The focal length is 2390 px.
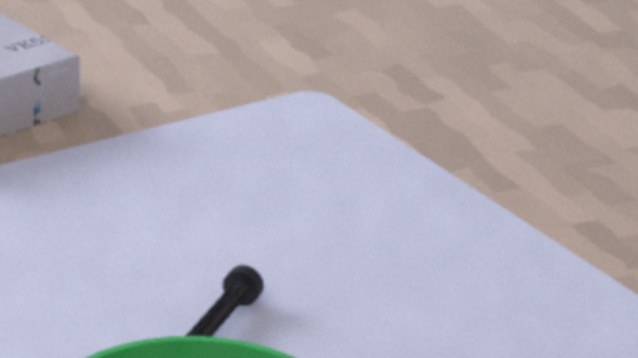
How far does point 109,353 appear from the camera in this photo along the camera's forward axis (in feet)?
2.717

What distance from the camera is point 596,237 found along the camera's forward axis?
99.8 centimetres

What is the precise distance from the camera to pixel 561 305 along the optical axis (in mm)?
946

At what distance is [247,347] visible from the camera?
0.837 m

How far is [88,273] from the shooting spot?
949 mm

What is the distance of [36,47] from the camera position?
107.2 centimetres

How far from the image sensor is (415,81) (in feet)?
3.705

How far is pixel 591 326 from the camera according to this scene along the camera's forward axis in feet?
3.056

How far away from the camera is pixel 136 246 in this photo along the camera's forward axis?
971mm
